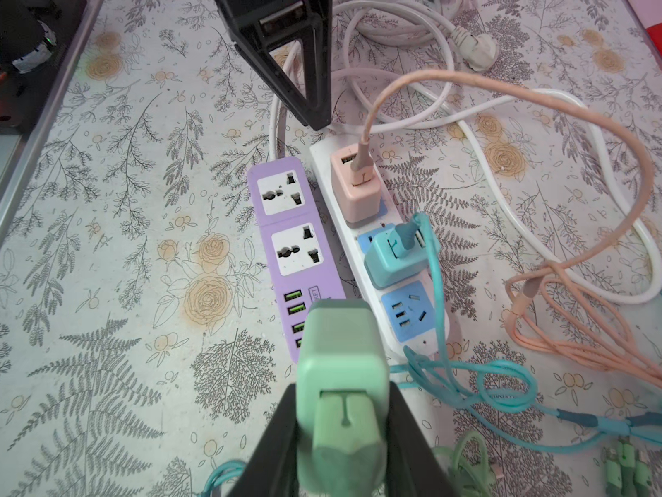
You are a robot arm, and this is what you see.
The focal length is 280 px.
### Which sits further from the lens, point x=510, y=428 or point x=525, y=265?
Point x=525, y=265.

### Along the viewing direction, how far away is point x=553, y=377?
~21.5 cm.

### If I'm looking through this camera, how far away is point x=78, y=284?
~24.1 cm.

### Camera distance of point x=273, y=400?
~21.2 cm.

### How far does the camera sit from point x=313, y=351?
~7.8 cm.

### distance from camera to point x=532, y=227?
~25.8 cm.

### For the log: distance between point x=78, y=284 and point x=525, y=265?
~38.7 cm.

